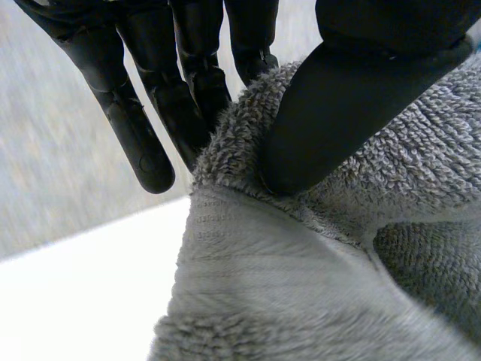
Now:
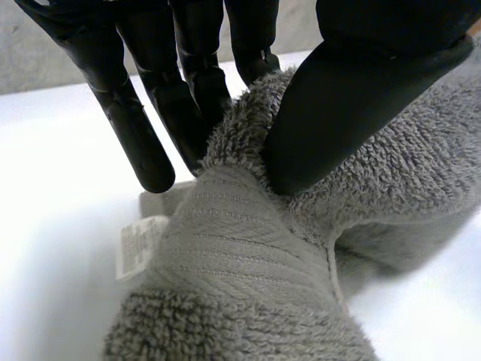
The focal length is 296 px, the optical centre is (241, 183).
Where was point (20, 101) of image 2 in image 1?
[90, 242]
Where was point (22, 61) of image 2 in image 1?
[92, 207]
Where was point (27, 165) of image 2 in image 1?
[96, 321]
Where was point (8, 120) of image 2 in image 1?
[81, 267]
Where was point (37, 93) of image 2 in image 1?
[103, 231]
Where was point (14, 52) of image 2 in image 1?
[86, 202]
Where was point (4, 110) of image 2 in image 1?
[78, 254]
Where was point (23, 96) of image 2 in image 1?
[92, 236]
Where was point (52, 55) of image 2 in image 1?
[114, 198]
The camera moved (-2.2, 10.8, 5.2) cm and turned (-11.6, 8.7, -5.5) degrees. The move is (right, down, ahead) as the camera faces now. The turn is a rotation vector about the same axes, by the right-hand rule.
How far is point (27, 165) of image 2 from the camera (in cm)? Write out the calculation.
Match in image 1: (96, 321)
Lens distortion: small
With the camera's turn undone = (96, 321) rotated by (11.6, -8.7, 5.5) degrees = (37, 246)
Parallax in y = 246 - 165 = 81 px
Pixels from centre = 246 - 183 = 63 px
Depth = (focal length * move down - pixels from centre * move ahead) / parallax = (296 * 10.8 - 63 * 5.2) / 81 = (3196.8 - 327.6) / 81 = 2869.2 / 81 = 35.4 cm
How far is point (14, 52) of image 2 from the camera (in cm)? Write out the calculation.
Match in image 1: (86, 202)
Lens distortion: small
With the camera's turn undone = (86, 202) rotated by (11.6, -8.7, 5.5) degrees = (22, 122)
Parallax in y = 122 - 52 = 70 px
Pixels from centre = 122 - 183 = -61 px
Depth = (focal length * move down - pixels from centre * move ahead) / parallax = (296 * 10.8 - (-61) * 5.2) / 70 = (3196.8 - (-317.2)) / 70 = 3514 / 70 = 50.2 cm
